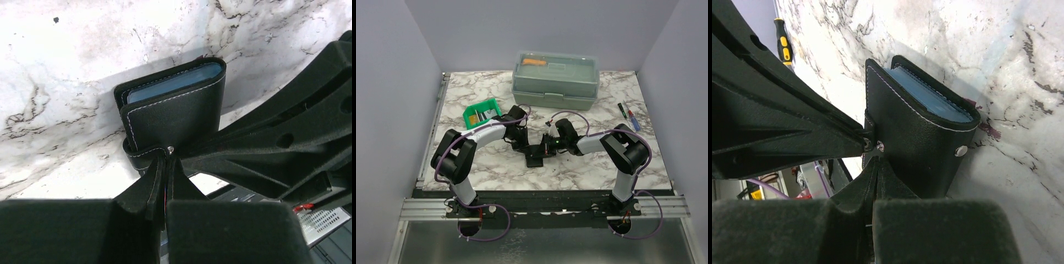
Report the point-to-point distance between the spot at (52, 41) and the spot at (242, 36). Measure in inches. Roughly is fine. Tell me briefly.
The estimated distance from the spot at (242, 36) to the spot at (52, 41) is 5in.
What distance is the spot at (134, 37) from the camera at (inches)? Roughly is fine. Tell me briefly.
Along the camera's viewing axis, the spot at (134, 37) is 5in out.
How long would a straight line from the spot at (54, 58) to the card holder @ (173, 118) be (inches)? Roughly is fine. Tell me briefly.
A string stretched from the spot at (54, 58) to the card holder @ (173, 118) would measure 3in.
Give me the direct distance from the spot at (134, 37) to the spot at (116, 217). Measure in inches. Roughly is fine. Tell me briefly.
As the crow flies, the spot at (134, 37) to the spot at (116, 217) is 4in.
